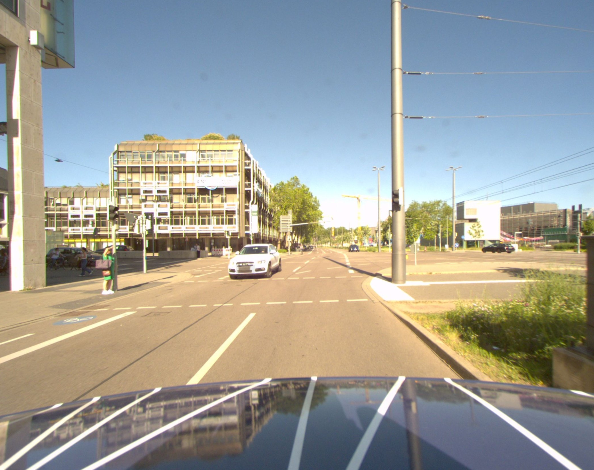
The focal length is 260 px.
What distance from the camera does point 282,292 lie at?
29.1ft

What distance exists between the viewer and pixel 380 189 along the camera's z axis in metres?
43.8

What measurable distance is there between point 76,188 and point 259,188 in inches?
1402

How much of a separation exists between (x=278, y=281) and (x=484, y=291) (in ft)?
26.0

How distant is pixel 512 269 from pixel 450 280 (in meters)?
4.43

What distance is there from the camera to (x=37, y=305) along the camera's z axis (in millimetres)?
8457

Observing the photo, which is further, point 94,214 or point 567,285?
point 94,214

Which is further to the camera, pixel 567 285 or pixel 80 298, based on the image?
pixel 80 298

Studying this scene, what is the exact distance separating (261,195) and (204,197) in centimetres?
1132

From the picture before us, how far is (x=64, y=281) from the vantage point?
14.0 meters

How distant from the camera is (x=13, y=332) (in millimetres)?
6108

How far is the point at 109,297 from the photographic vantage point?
9630 millimetres

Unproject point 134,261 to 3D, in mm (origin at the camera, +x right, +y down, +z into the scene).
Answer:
(-16384, 2739, 27490)

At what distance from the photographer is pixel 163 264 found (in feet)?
77.9

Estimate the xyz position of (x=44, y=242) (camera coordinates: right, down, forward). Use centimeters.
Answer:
(-1027, 34, 1140)

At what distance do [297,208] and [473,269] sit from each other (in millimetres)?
44407

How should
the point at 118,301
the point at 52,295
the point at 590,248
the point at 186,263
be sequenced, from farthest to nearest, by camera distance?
the point at 590,248 → the point at 186,263 → the point at 52,295 → the point at 118,301

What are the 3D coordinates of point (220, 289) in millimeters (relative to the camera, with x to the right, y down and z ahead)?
(-2938, 2143, 10313)

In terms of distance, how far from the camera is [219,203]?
4852cm

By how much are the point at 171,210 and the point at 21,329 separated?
46.1 m

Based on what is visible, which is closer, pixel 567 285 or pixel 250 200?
pixel 567 285

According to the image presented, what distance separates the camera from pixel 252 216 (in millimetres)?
49615

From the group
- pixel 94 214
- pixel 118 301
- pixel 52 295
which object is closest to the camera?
pixel 118 301
